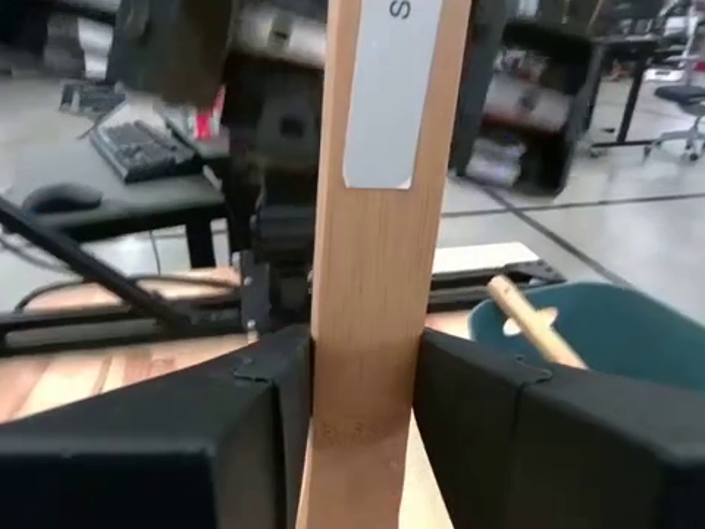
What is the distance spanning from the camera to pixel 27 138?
150.00 inches

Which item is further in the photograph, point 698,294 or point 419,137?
point 698,294

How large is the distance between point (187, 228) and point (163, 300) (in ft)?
1.081

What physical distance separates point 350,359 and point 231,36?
0.108 meters

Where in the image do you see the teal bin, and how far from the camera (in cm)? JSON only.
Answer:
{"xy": [644, 346], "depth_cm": 45.4}

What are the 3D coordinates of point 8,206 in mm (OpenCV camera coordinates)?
(-355, -60, 464)

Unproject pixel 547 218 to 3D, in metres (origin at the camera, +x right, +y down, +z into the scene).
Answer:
(1.269, -0.304, 3.229)

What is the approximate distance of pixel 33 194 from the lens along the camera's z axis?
747 mm

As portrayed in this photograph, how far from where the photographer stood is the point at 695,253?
9.168ft

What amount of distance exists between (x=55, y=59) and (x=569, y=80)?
0.552ft

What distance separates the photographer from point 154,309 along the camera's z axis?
55.0 centimetres

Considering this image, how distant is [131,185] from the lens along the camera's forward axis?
0.876m

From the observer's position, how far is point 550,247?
9.363 ft

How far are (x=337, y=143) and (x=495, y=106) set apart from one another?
97 mm

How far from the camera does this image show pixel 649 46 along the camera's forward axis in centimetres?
411.1

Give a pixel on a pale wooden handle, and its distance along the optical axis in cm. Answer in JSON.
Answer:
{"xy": [536, 321], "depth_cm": 41.9}

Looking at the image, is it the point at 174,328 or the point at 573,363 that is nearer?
the point at 573,363

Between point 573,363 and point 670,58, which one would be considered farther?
point 670,58

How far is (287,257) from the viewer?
0.552 metres
